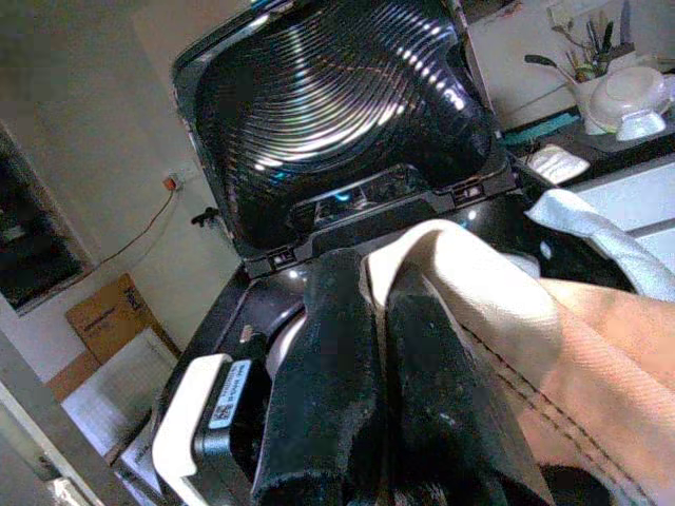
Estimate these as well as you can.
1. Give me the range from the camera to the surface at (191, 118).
roughly 698 millimetres
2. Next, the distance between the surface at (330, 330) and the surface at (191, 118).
roughly 714 millimetres
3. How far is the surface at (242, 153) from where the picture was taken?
roughly 693 millimetres
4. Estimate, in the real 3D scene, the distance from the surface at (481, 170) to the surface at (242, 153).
roughly 374 millimetres
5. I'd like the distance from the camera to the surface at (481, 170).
roughly 609 millimetres
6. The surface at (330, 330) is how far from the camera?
roughly 64 millimetres
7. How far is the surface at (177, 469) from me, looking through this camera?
roughly 124 millimetres
